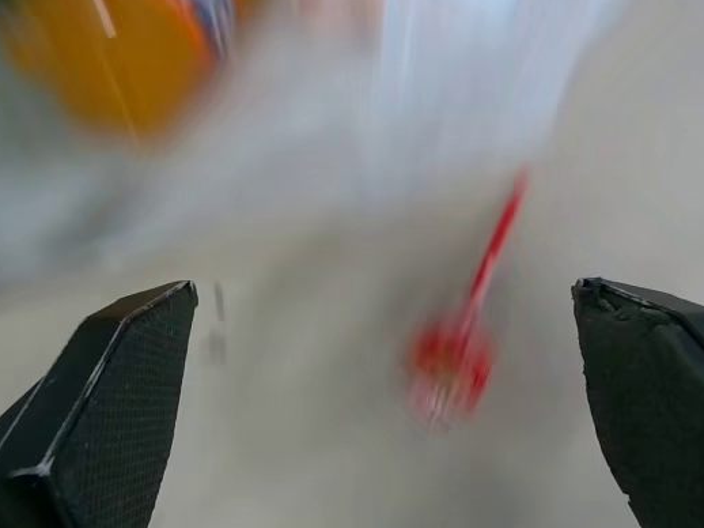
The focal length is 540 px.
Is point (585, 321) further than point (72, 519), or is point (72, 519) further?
point (585, 321)

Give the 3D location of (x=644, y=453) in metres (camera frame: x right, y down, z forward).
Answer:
(0.041, 0.027, 0.077)

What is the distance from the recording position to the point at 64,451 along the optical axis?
5.7cm

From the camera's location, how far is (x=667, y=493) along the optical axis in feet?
0.238

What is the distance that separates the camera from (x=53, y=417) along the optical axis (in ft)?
0.195

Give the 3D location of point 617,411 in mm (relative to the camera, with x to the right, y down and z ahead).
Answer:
(41, 23, 85)

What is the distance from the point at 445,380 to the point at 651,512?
6.5 centimetres

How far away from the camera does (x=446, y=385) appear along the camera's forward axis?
0.449ft

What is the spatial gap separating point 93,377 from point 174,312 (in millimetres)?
28

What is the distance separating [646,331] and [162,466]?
2.92 inches

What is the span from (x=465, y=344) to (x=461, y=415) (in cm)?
1.8

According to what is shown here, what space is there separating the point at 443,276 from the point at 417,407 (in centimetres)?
3.7

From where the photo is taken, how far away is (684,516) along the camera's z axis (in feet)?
0.227

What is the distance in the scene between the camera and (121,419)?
0.224 ft

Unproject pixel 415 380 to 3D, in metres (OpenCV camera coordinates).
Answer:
(0.016, 0.030, 0.139)

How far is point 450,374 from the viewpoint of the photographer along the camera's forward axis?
0.138 metres

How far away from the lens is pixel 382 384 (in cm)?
13.9

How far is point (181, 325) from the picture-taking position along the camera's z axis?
0.309 feet

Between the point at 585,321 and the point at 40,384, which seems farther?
the point at 585,321
